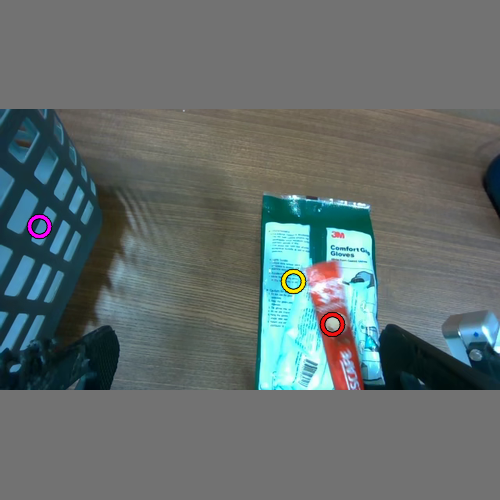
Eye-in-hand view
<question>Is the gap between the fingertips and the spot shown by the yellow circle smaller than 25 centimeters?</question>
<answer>Yes</answer>
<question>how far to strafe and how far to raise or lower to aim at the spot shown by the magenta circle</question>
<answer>14.4 centimeters to the left and 1.2 centimeters up</answer>
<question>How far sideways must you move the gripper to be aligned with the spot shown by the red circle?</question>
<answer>7.1 centimeters to the right</answer>
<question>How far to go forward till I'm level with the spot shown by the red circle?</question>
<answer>9.9 centimeters</answer>
